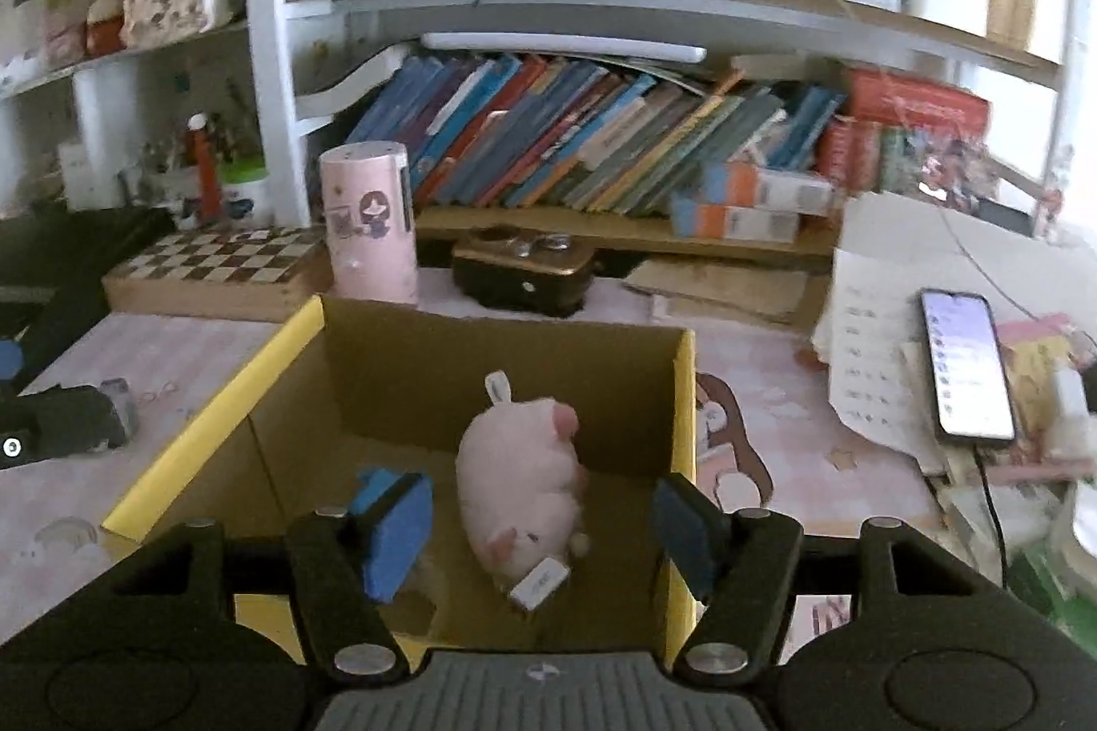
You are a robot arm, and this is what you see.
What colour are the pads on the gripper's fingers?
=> Blue
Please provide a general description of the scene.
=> The photo shows a cluttered desk with an open cardboard box in front of a gripper, and a soft toy lies inside the box. Behind it are a chessboard, a pink cylindrical object and a shelf of leaning books. A phone with its screen on rests among papers to the right.
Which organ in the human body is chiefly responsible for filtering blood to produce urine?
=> The kidney
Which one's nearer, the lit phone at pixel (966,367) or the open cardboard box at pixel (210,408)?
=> The open cardboard box is closer to the camera.
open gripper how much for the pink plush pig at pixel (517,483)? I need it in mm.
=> About 70 mm.
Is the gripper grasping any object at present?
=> No, it appears to be empty.
